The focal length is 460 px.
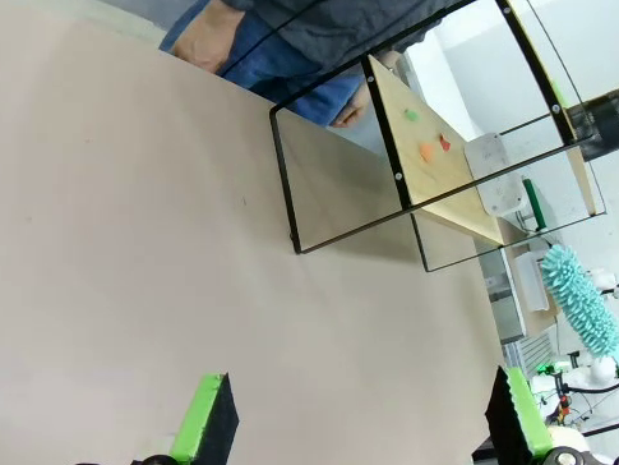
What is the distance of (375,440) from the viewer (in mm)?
558

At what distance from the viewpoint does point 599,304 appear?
843 millimetres

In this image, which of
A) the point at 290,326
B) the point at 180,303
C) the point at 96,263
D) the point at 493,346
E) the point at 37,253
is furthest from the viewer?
the point at 493,346

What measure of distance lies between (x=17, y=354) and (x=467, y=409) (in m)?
0.812

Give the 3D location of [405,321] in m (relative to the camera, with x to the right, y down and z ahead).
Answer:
(0.156, 0.144, 0.735)

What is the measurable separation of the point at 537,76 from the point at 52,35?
1.563ft

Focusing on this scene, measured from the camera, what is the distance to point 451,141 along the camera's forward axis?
69.8 centimetres

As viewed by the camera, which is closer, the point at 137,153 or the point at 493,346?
the point at 137,153

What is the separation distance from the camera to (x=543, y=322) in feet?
6.968

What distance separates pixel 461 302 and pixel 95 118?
0.842 metres

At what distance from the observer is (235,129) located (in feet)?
1.799

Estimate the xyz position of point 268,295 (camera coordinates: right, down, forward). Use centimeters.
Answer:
(-4.4, 6.8, 49.4)

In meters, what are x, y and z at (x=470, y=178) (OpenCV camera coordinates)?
(0.262, -0.090, 0.722)

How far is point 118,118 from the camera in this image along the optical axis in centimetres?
40.9

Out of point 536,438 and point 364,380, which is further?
point 364,380

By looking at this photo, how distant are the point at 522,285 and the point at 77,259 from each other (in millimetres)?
2073

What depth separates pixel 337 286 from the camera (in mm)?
610

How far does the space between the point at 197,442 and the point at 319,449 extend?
411 mm

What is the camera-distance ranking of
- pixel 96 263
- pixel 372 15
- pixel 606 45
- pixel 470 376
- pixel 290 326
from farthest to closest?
pixel 606 45 > pixel 470 376 > pixel 372 15 > pixel 290 326 > pixel 96 263

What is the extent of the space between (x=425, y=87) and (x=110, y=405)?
1.342 m

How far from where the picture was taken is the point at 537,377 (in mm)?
1973

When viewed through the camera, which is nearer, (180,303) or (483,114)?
(180,303)

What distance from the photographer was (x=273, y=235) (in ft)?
1.766
